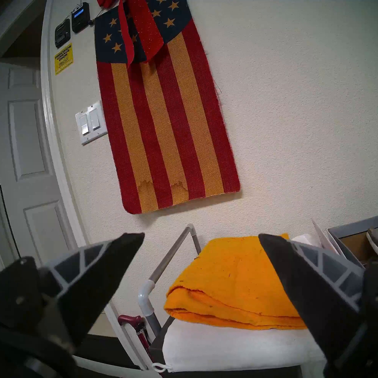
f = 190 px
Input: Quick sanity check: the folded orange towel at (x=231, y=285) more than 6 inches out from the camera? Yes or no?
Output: Yes
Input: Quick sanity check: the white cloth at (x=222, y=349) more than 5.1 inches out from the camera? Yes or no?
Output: Yes
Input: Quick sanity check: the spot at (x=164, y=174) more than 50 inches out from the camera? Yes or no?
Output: No
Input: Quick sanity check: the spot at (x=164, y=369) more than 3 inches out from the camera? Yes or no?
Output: Yes
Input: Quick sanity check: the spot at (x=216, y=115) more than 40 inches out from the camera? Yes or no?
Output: No
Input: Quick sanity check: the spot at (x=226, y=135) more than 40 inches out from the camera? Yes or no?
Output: No
